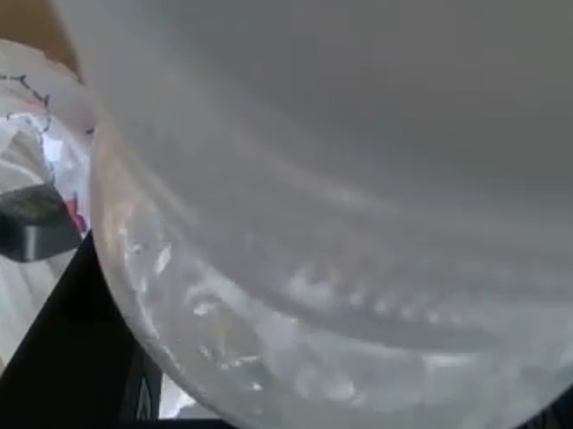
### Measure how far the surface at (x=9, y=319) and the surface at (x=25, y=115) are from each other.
I'd say 23.6cm.

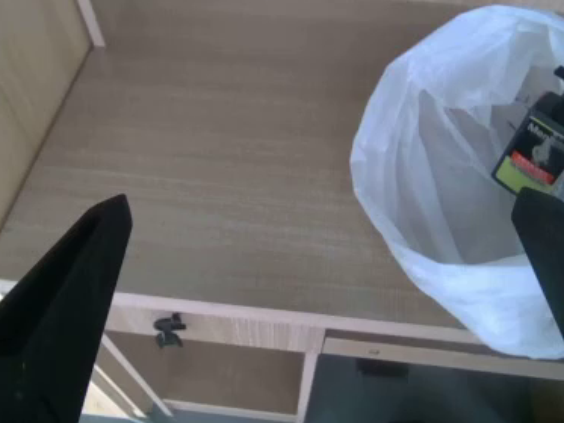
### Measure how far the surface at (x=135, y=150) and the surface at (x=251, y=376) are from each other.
I'd say 59.6cm.

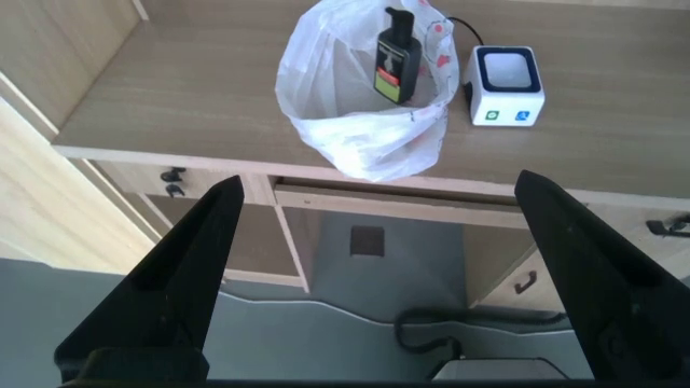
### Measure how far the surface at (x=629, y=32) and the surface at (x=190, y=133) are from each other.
I'd say 79.6cm.

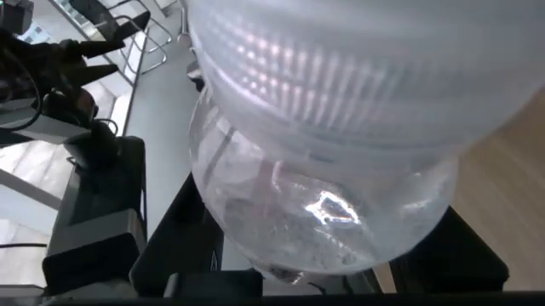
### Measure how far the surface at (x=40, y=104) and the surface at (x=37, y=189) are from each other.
I'd say 115.7cm.

